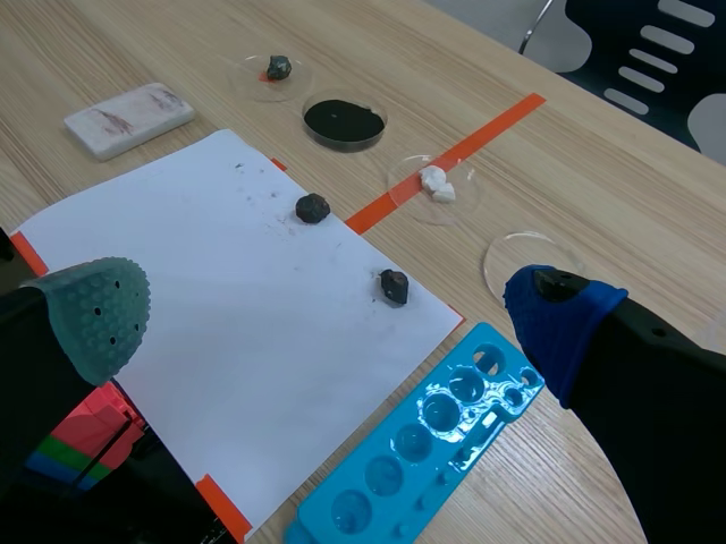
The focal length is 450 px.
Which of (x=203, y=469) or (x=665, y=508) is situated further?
(x=203, y=469)

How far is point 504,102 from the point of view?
520 millimetres

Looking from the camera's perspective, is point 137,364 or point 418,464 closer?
point 418,464

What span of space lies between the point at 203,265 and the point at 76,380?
272 millimetres

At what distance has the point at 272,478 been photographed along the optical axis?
0.890ft

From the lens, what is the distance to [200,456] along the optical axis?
274 mm

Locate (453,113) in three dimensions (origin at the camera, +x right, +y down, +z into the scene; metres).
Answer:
(0.093, -0.175, 0.497)

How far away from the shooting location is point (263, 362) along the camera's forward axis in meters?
0.312

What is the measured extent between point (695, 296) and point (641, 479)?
394mm

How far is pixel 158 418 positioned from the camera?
0.284m

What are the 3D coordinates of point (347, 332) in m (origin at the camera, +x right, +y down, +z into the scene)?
(-0.017, 0.047, 0.332)

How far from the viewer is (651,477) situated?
74 millimetres

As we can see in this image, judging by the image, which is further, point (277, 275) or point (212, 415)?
point (277, 275)

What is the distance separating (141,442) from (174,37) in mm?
462

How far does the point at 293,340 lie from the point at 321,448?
7.9 centimetres

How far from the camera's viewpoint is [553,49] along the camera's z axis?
1095 millimetres

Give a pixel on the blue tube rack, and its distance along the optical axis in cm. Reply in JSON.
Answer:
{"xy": [421, 453], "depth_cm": 22.5}

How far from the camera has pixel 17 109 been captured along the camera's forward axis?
1.401ft
